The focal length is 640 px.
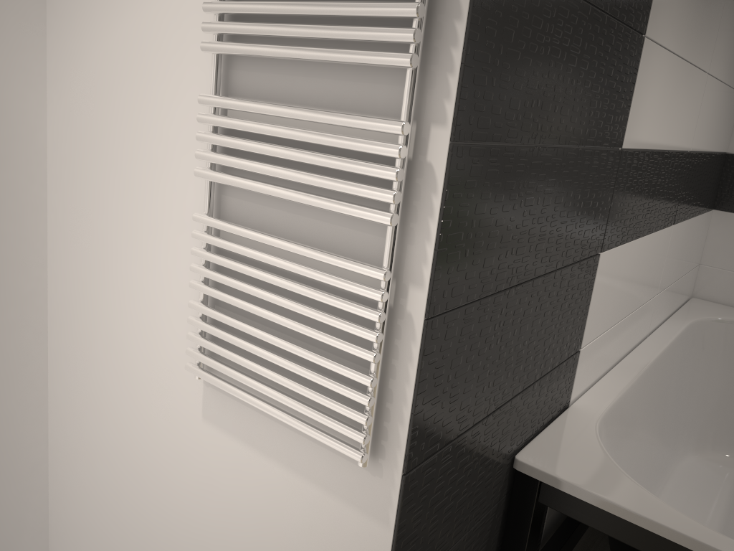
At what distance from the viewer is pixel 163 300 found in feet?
4.69

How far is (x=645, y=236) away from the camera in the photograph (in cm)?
210

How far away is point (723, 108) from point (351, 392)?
2.42m

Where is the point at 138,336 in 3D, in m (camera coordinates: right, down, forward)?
(-0.54, 0.19, 1.51)

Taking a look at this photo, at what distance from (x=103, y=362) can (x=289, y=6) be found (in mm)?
1048

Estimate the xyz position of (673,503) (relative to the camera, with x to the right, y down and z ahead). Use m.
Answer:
(1.22, 0.99, 2.53)

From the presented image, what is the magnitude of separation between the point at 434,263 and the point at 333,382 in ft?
0.91

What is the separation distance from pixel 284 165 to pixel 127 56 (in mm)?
530

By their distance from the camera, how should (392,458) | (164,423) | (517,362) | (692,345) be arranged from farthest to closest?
(692,345)
(164,423)
(517,362)
(392,458)

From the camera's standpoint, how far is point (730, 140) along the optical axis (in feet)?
10.0

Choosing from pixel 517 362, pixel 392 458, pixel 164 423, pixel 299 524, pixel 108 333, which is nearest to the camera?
pixel 392 458

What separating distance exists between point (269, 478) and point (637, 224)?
53.4 inches

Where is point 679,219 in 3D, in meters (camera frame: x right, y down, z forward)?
(1.22, -0.14, 2.49)

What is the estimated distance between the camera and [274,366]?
1238mm

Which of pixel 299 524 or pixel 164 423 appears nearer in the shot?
pixel 299 524

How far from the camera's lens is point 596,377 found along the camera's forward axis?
2.00 m

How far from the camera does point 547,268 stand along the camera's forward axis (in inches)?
55.4

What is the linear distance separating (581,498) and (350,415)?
0.67 m

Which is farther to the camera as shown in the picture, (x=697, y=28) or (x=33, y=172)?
(x=697, y=28)

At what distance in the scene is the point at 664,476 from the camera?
2661 mm

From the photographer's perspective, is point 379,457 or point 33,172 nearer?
point 379,457

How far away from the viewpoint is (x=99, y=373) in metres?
1.64

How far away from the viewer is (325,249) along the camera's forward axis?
112 cm
